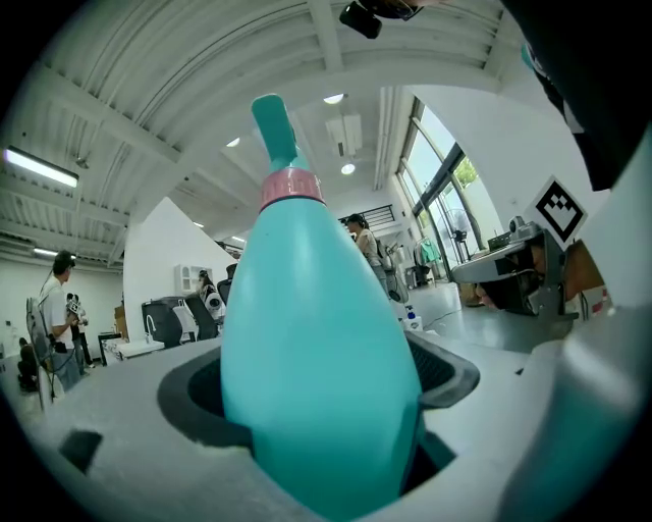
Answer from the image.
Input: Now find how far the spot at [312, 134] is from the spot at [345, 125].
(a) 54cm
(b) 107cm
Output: b
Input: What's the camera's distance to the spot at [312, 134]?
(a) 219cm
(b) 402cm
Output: b
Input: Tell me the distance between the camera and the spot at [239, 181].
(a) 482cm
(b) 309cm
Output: a
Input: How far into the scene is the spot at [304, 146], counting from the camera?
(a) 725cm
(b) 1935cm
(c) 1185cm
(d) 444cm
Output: d
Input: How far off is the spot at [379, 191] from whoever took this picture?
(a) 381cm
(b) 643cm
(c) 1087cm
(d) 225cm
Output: b
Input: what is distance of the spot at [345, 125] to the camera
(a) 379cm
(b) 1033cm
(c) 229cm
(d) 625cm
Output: a
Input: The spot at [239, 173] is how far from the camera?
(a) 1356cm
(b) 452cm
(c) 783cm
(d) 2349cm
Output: b
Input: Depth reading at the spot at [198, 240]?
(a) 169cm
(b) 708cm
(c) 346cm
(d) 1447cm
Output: c
